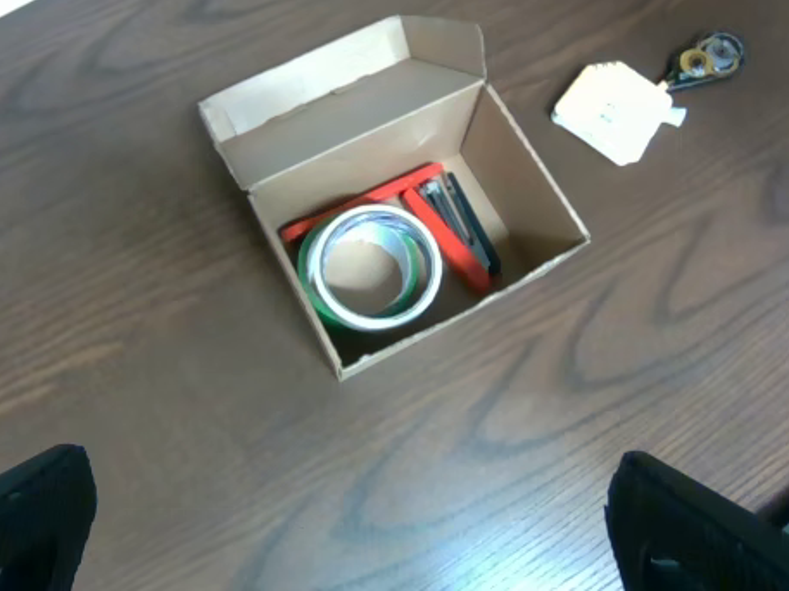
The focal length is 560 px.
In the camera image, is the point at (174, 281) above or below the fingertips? above
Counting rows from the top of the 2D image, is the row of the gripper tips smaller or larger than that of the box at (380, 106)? larger
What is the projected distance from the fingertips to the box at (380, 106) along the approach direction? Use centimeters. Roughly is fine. 37 cm
